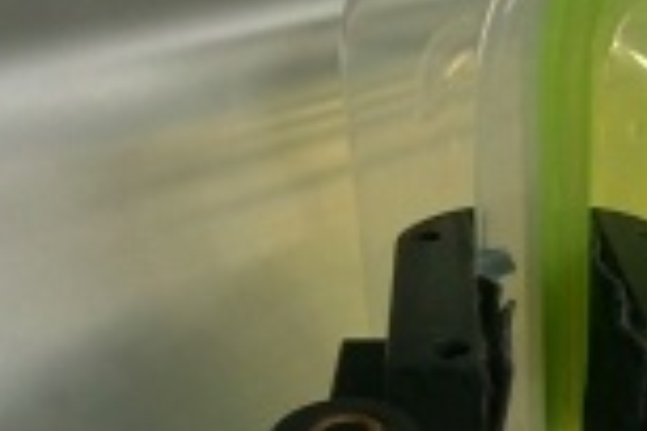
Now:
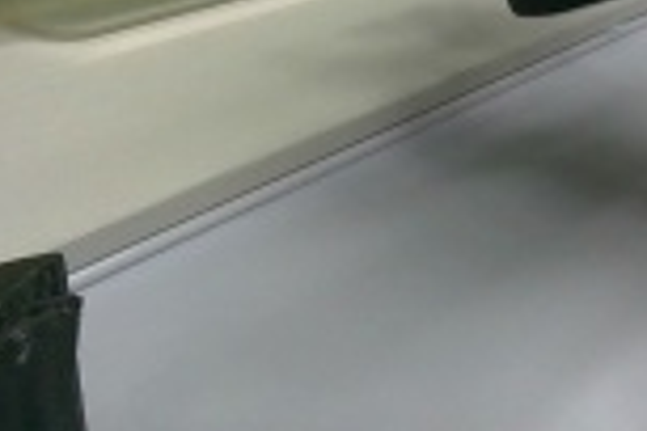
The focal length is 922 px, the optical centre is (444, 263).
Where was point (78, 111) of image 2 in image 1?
[276, 231]
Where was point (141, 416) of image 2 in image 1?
out of view
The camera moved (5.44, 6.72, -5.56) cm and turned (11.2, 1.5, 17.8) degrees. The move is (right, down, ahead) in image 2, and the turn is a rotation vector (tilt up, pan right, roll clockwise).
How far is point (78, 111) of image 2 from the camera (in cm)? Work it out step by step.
Match in image 1: (276, 231)
Lens distortion: small
With the camera's turn undone = (276, 231) rotated by (-11.2, -1.5, -17.8) degrees = (274, 468)
Parallax in y = 468 - 111 = 357 px
Pixels from centre = 468 - 263 = 205 px
Depth = (focal length * move down - pixels from centre * move ahead) / parallax = (922 * 6.72 - 205 * (-5.56)) / 357 = (6195.84 - (-1139.8)) / 357 = 7335.64 / 357 = 20.5 cm
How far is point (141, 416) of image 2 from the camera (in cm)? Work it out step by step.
Match in image 1: out of view, so can't triangulate
Depth ~ 17.1 cm
